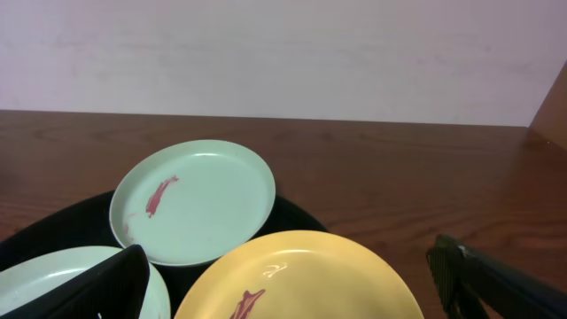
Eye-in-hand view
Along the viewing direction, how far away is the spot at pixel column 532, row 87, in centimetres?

~60.1 centimetres

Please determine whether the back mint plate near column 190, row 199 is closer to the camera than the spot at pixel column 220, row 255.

no

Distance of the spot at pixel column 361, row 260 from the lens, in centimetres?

~25.5 centimetres

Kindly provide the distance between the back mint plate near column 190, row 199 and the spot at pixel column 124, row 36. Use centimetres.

~37.9 centimetres

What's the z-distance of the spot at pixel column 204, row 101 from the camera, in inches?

~23.6 inches

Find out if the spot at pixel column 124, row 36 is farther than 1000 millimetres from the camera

no

